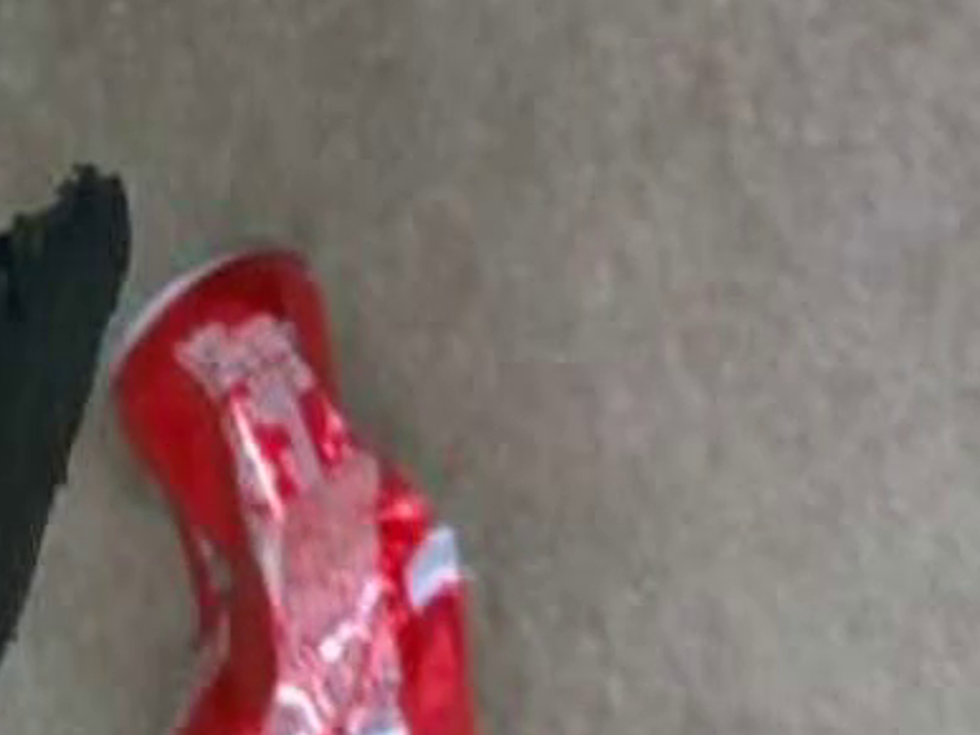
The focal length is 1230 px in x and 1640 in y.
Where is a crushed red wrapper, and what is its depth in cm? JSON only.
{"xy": [317, 629], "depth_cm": 26.0}
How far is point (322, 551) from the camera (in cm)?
26.2
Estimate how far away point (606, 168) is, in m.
0.36
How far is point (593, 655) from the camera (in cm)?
32.1
